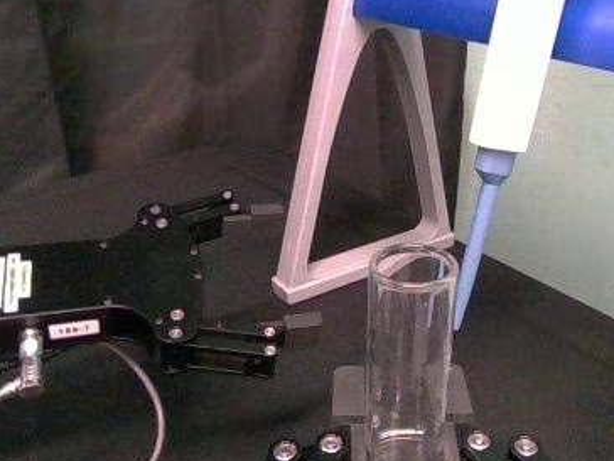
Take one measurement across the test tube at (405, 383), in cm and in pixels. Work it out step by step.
Physical size ≈ 1.6 cm
Opposite edges: (366, 381), (445, 385)
Size in pixels = √((445 − 366)² + (385 − 381)²) = 79 px
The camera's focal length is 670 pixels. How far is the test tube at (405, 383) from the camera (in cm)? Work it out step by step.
Depth = focal length × physical size ÷ size in pixels = 670 × 1.6 ÷ 79 = 13.6 cm
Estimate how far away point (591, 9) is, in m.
0.303
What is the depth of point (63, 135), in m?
0.708
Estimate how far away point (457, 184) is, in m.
0.998
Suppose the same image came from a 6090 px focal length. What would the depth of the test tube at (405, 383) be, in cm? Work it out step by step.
Depth = focal length × physical size ÷ size in pixels = 6090 × 1.6 ÷ 79 = 123.3 cm
